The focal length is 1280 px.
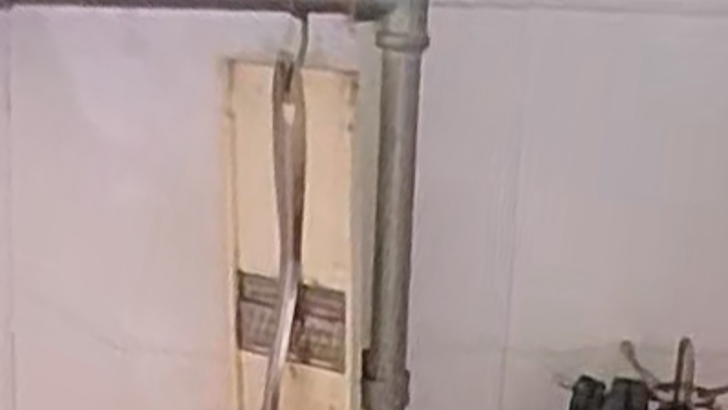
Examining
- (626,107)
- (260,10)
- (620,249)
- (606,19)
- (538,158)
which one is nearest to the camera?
(260,10)

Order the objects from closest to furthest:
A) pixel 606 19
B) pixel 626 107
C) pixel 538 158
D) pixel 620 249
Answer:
pixel 606 19 < pixel 626 107 < pixel 538 158 < pixel 620 249

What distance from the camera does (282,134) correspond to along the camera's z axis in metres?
0.692

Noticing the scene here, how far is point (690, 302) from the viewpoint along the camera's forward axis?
4.206ft

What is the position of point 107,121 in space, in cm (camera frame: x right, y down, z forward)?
(-15.4, -5.0, 76.2)

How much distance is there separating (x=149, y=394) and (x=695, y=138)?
475 mm

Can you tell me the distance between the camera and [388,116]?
0.691m

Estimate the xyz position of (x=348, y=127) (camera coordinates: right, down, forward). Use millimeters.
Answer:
(-8, -40, 670)

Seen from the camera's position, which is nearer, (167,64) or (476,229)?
(167,64)

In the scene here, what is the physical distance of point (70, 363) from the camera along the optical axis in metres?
0.797

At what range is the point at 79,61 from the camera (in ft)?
2.485

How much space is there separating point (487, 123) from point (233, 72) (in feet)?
1.353

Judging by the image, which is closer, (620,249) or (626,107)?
(626,107)

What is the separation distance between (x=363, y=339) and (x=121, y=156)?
18.3cm

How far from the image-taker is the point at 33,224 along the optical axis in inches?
30.81

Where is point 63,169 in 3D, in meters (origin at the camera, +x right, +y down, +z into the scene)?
(-0.186, -0.022, 0.785)

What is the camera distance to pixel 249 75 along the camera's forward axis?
68.5 cm

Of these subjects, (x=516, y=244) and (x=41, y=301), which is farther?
(x=516, y=244)

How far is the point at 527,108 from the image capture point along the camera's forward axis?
1.007 metres

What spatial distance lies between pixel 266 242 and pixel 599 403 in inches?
8.34

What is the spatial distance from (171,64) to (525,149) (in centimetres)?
44.4

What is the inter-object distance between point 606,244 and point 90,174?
0.635 meters

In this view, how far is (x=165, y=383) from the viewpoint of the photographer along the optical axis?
78.9cm
